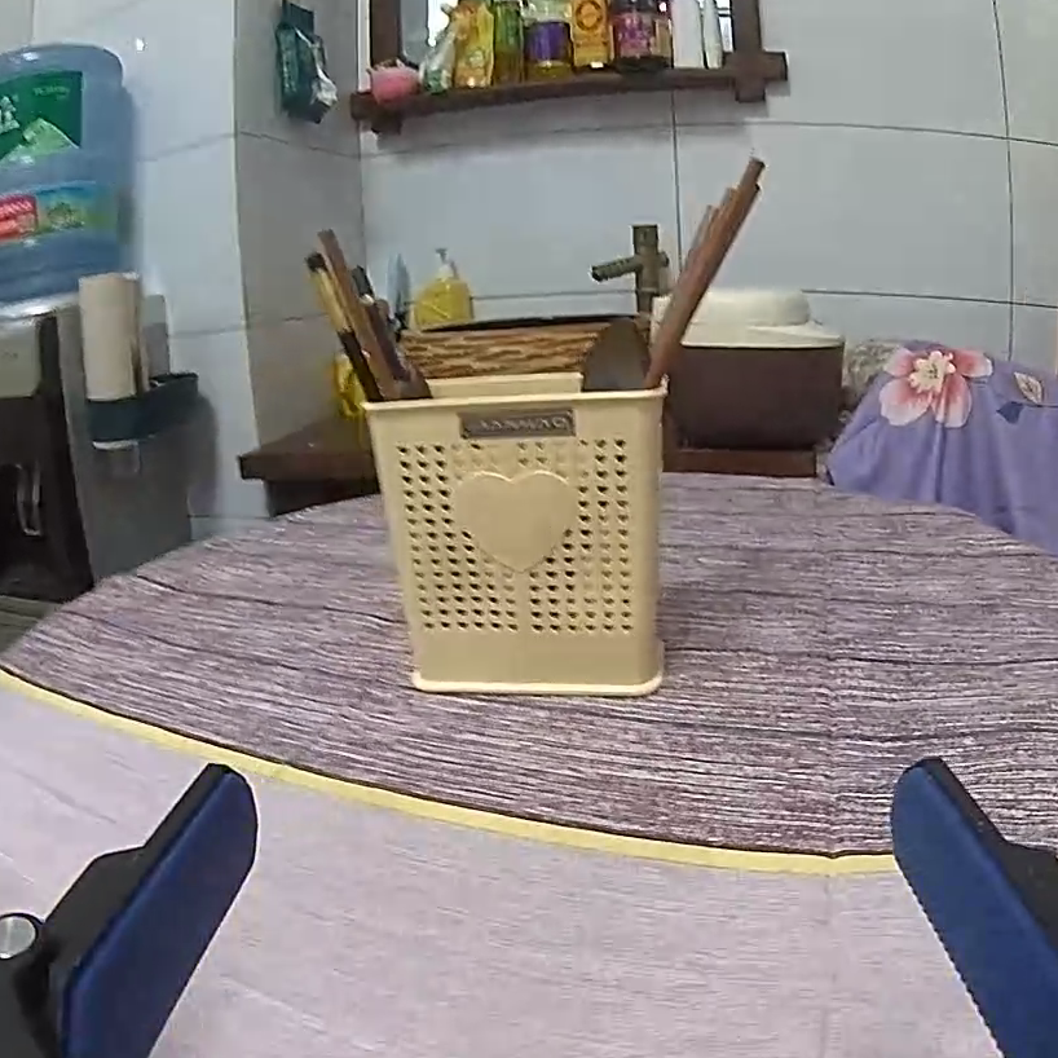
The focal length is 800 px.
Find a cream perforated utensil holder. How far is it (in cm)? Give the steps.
Location: (518, 485)
Endpoints: (388, 533), (657, 533)
Size in the image = 657 - 388 = 269 px
Actual size ≈ 13.1 cm
Depth = focal length * actual size / size in the image = 800 * 13.1 / 269 = 39.0 cm
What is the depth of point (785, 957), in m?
0.226
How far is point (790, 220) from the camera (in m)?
1.238
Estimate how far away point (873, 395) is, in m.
0.893
